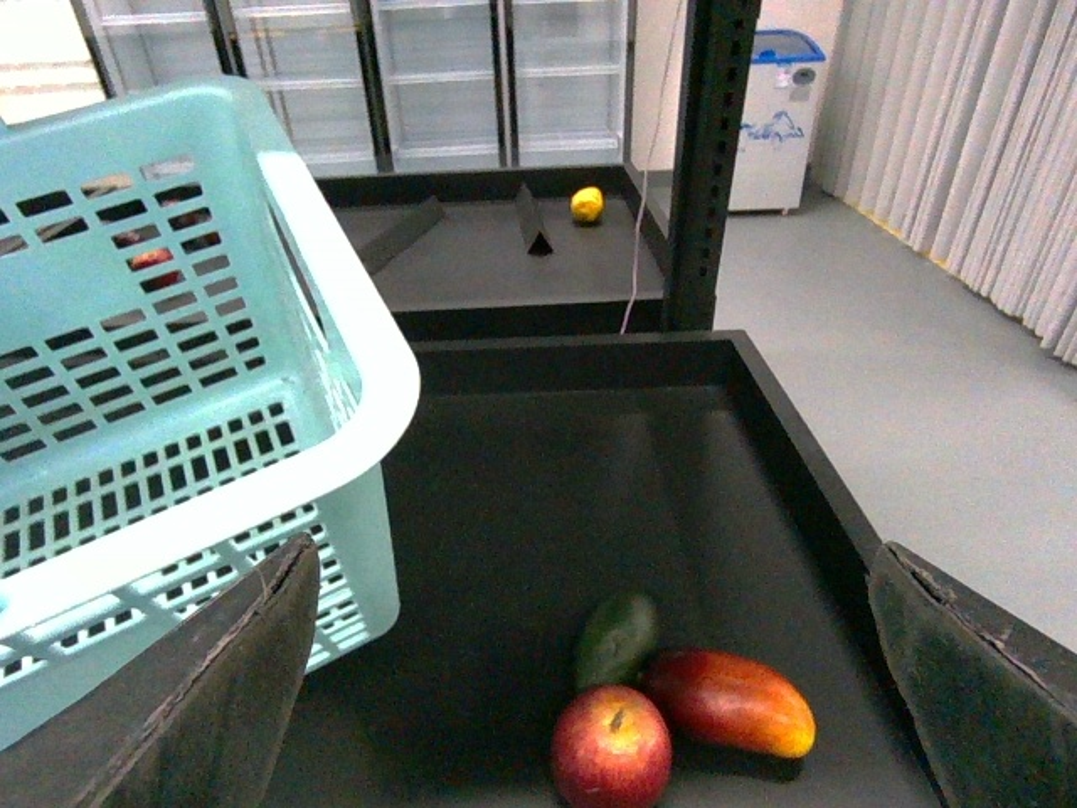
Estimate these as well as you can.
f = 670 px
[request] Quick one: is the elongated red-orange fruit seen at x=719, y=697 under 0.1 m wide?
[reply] yes
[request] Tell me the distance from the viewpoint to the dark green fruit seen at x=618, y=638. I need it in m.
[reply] It's about 0.503 m away.
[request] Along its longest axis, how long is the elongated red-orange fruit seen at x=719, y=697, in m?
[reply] Roughly 0.118 m at its longest.
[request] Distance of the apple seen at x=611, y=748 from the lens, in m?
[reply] The depth is 0.416 m.
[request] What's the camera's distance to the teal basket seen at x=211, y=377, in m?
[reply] Maybe 0.423 m.
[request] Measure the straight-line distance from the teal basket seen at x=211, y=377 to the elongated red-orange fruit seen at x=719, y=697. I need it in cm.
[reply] My estimate is 40.0 cm.
